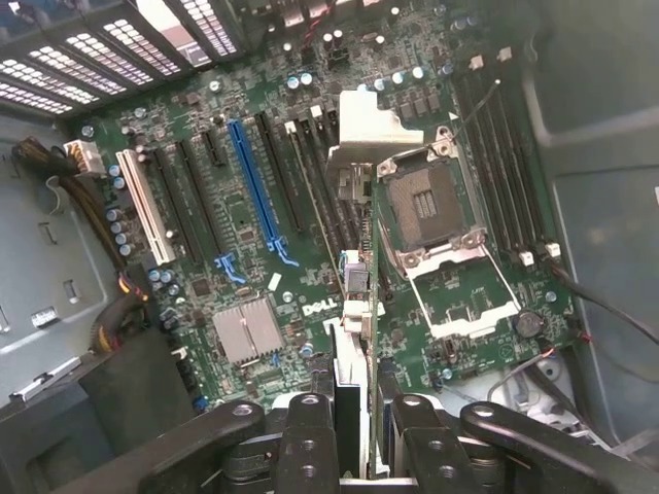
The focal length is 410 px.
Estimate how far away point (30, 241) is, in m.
0.23
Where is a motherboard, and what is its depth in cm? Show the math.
Location: (252, 232)
Opposite edges: (132, 263), (538, 166)
Size in pixels = √((538 - 132)² + (263 - 166)²) = 417 px
Physical size ≈ 31.7 cm
Depth = focal length · physical size / size in pixels = 410 · 31.7 / 417 = 31.2 cm
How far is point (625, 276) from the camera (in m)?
0.25
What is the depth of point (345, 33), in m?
0.29
